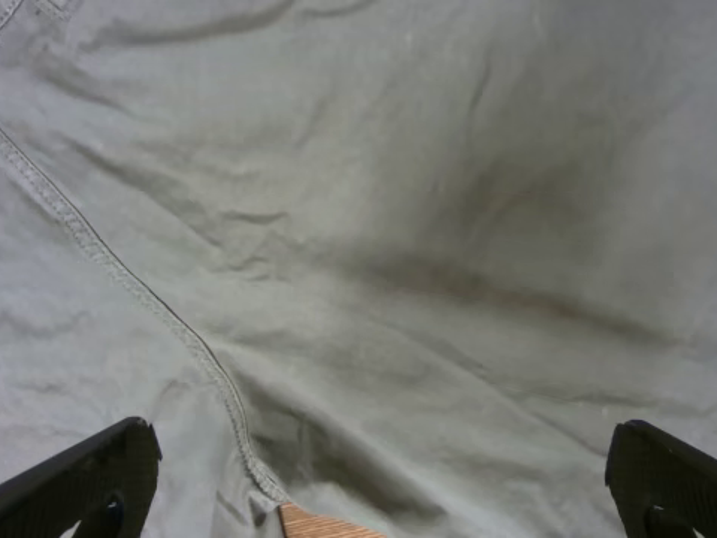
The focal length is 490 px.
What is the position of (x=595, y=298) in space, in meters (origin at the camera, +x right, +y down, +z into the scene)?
(0.109, 0.013, 0.216)

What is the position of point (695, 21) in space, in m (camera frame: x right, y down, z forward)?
(0.126, -0.093, 0.173)

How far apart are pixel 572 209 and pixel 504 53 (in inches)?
2.83

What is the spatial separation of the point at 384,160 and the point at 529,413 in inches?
5.75

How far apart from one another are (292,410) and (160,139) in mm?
160

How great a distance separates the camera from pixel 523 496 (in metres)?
0.261

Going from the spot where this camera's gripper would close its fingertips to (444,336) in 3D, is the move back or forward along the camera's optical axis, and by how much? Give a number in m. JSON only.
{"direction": "forward", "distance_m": 0.146}

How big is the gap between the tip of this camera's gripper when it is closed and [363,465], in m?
0.200

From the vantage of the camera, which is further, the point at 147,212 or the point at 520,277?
the point at 147,212

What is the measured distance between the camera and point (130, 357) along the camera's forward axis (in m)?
0.294

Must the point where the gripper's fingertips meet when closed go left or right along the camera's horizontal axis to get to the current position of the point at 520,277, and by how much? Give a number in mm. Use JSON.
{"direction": "right", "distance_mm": 71}

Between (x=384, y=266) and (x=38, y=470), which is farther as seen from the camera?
(x=384, y=266)

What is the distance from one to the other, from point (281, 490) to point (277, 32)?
0.832ft

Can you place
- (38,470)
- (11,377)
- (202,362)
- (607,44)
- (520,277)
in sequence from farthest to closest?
(11,377) → (202,362) → (520,277) → (607,44) → (38,470)

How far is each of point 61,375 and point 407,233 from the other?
0.241 meters

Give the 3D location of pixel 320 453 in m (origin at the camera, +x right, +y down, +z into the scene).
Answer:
(-0.022, 0.107, 0.284)

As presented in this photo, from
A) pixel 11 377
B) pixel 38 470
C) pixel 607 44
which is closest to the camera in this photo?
pixel 38 470

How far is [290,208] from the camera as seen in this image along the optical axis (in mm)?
238

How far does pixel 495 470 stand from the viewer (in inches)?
10.21

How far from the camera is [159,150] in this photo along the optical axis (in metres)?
0.244

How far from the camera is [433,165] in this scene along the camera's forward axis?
0.702ft

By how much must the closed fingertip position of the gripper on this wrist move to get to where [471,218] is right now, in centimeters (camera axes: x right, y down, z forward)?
(4.7, -5.7, 12.3)

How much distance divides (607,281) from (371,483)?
0.566ft

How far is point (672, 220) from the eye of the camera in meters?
0.197

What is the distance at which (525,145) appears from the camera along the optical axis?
0.202 m

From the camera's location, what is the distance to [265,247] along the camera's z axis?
0.248 meters

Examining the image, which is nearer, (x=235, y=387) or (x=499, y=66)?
(x=499, y=66)
